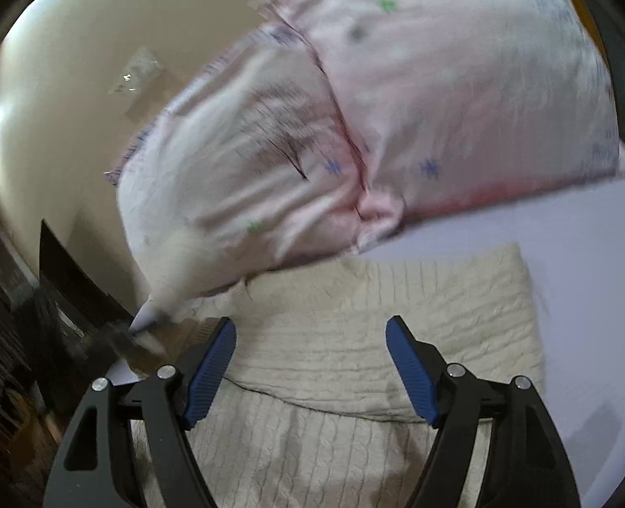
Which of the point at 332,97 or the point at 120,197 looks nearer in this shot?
the point at 332,97

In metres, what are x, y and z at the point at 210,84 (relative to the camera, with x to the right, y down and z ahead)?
(-0.153, -0.257, 0.297)

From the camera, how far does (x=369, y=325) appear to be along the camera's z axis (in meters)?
0.228

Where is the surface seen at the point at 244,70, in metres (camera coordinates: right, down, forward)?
(-0.096, -0.258, 0.280)

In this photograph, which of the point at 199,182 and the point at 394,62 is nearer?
the point at 394,62

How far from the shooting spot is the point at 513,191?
0.226 m

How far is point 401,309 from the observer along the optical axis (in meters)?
0.223

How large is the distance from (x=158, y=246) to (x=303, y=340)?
0.329 meters

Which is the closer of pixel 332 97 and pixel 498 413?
pixel 498 413

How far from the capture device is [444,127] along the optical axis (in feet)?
0.724

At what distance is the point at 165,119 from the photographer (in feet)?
1.084

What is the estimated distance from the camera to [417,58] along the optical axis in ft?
0.639

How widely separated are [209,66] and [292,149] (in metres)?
0.213

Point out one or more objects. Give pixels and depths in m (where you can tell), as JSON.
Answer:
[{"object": "pale lilac sheet", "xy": [580, 256]}, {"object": "cream knitted sweater", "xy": [354, 339], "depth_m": 0.223}, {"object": "cream wall", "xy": [66, 112]}, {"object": "large pink-and-white pillow", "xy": [395, 121], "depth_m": 0.242}]

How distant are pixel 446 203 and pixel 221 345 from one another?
28.2cm

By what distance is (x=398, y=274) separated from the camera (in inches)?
10.11

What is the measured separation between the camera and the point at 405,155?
0.844 ft

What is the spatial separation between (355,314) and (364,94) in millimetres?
245
